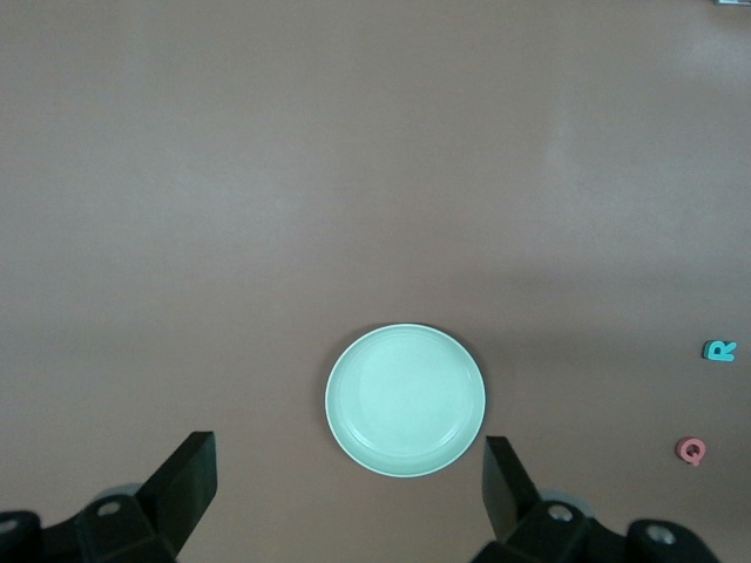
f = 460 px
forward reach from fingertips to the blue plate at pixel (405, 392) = 42cm
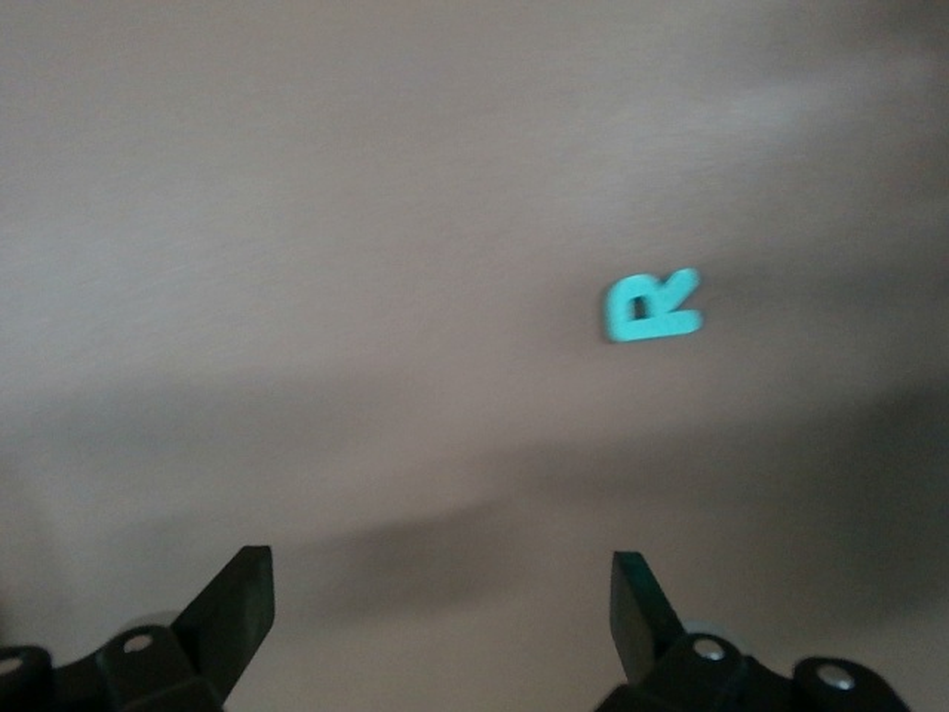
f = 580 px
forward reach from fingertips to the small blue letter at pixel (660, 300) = 7cm
